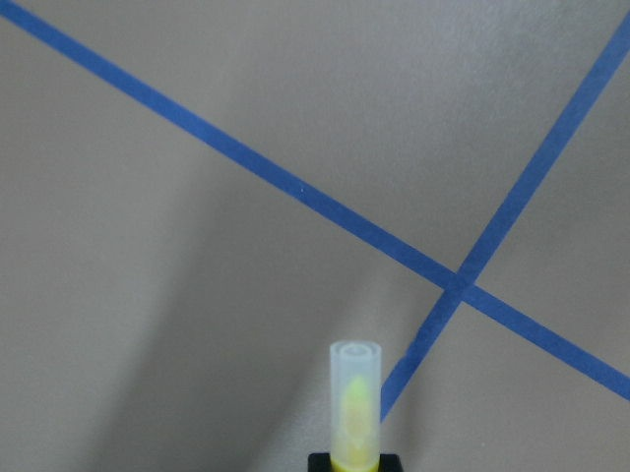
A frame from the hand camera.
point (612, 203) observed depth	0.215 meters.
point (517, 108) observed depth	0.217 meters.
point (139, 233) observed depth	0.247 meters.
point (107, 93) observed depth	0.243 meters.
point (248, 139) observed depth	0.235 meters.
